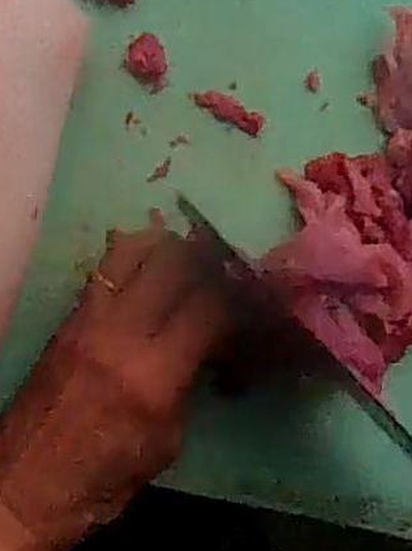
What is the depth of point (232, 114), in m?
0.360
